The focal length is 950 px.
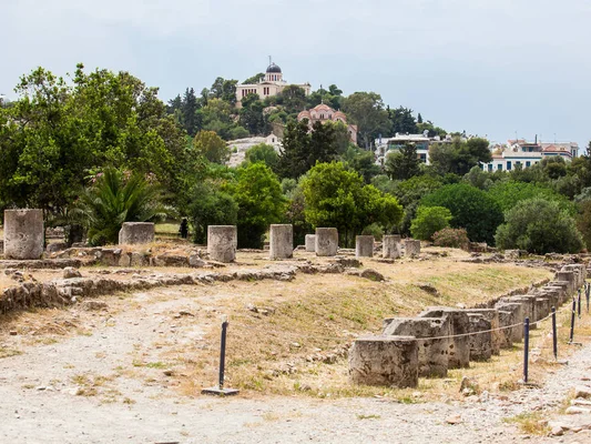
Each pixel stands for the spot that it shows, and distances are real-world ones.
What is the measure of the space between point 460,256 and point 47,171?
1013 inches

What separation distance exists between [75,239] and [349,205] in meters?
20.1

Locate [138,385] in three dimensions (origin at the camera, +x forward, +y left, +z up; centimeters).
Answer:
(1229, 205, -213)

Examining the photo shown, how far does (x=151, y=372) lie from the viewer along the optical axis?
13.0 meters

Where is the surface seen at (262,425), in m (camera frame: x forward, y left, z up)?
(10.38, 0.37, -2.23)

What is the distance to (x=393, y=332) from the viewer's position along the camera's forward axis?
15.2m

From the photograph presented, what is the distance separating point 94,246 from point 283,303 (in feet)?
30.6

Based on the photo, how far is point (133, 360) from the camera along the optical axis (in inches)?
535

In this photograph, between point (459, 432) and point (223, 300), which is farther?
point (223, 300)

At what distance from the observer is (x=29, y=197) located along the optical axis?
3616 cm

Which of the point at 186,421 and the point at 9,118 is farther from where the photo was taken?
the point at 9,118

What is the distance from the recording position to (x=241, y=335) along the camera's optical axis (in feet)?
54.1

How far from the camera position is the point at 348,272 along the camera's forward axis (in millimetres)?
30204

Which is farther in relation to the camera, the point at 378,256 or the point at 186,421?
the point at 378,256

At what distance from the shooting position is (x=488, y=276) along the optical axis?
39948mm

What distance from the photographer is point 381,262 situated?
4057 centimetres

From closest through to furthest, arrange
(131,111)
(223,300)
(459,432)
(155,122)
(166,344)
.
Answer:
1. (459,432)
2. (166,344)
3. (223,300)
4. (131,111)
5. (155,122)

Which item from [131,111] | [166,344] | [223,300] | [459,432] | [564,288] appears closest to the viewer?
[459,432]

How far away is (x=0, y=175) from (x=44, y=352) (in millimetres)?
23791

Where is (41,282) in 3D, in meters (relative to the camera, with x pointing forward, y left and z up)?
(16.48, 4.43, -1.05)

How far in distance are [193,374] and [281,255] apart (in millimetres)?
21942

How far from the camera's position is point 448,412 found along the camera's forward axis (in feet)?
37.1

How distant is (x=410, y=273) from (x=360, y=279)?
263 inches
